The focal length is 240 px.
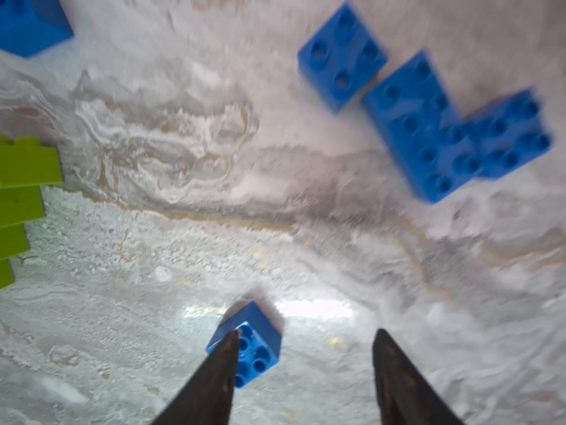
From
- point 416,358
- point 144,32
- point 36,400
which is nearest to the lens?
point 144,32

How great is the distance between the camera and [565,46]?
0.114 m

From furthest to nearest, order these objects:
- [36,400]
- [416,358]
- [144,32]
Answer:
[36,400] > [416,358] > [144,32]

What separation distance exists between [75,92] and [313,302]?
0.182 meters

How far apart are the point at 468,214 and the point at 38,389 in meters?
0.310

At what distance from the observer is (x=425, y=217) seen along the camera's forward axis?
13.8 centimetres

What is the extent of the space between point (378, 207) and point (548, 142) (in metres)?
0.084

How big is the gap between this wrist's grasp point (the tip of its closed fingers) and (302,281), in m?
0.058

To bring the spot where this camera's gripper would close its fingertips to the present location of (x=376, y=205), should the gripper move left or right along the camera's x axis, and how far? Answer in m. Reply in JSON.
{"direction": "right", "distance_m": 0.048}

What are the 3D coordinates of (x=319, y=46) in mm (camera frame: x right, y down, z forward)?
(17, -72, 108)

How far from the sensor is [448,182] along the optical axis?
112 millimetres

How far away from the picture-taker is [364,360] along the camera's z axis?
0.522 ft

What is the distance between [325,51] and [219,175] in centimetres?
8.4

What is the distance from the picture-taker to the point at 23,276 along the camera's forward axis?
0.558 ft

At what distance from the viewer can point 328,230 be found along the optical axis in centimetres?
14.5

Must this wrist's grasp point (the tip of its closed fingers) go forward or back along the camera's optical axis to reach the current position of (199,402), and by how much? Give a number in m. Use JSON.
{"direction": "back", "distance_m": 0.031}

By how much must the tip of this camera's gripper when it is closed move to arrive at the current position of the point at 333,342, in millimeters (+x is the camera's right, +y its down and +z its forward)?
(26, 32, 63)

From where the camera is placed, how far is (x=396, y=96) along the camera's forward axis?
0.108 meters

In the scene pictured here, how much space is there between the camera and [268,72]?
0.132 metres

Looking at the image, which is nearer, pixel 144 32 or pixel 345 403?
pixel 144 32

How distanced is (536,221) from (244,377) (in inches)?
7.68

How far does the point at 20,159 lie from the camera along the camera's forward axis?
0.133m

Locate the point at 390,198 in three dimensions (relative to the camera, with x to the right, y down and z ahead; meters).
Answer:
(0.065, -0.008, 0.138)

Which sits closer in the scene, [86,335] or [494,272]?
[494,272]

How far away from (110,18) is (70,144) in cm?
7.0

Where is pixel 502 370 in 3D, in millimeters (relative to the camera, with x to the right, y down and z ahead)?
(150, 101, 152)
